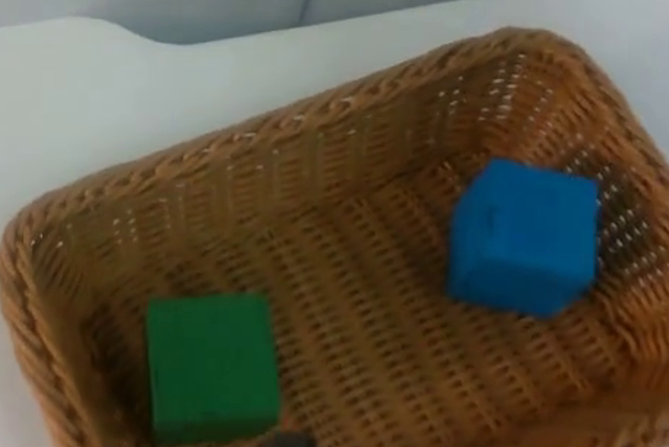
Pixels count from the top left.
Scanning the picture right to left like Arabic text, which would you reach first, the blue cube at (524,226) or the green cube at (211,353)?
the blue cube
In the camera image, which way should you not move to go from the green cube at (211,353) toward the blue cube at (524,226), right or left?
left
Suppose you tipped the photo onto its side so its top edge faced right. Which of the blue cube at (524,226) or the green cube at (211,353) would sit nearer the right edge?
the blue cube
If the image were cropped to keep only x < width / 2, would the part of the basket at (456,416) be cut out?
yes
